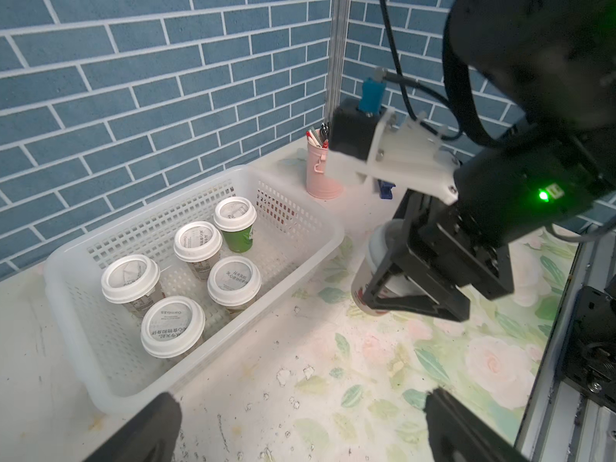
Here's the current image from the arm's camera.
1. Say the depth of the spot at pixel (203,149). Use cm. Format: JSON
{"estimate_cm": 63.8}
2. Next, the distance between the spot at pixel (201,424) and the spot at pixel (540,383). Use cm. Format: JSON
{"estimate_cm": 45.3}
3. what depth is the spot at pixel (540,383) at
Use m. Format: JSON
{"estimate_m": 0.352}
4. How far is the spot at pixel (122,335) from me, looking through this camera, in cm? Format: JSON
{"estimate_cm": 34.3}
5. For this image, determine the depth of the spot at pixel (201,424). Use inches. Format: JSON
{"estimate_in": 11.7}
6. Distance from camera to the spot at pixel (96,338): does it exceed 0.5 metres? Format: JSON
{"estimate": false}
